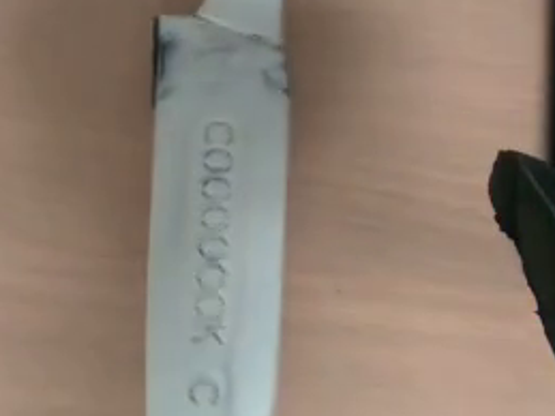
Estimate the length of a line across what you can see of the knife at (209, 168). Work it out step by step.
Physical size ≈ 3.8 cm
Edge pixels: (152, 167), (285, 170)
Size in the image = √((285 - 152)² + (170 - 167)²) = 133 px
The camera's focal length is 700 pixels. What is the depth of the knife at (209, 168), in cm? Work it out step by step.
Depth = focal length · physical size / size in the image = 700 · 3.8 / 133 = 20.0 cm
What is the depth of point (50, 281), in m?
0.216
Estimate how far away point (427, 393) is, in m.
0.215
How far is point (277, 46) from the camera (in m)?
0.206
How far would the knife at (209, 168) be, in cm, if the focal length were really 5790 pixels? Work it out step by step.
Depth = focal length · physical size / size in the image = 5790 · 3.8 / 133 = 165.4 cm
